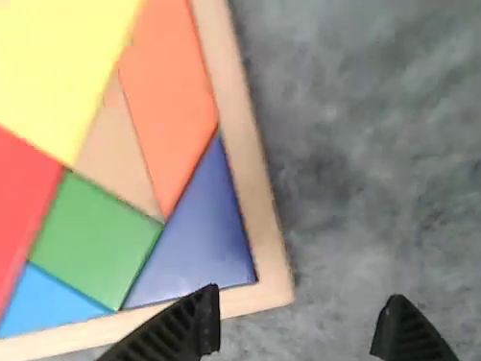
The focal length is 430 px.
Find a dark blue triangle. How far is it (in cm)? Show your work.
Position in the image: (198, 240)
Edge pixels: (168, 219), (253, 264)
Size in pixels = sqrt((253 - 168)**2 + (264 - 219)**2) = 96 px
Real size ~ 3.3 cm
Distance from the camera = focal length * real size / size in pixels = 430 * 3.3 / 96 = 14.8 cm
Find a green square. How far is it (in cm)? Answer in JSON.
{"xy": [91, 240], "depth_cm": 15.2}
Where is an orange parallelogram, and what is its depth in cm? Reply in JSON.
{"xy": [168, 95], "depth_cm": 13.5}
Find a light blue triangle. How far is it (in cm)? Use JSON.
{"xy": [40, 302], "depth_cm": 16.1}
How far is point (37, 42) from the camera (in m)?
0.137
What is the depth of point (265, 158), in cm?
14.2
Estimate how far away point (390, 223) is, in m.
0.141
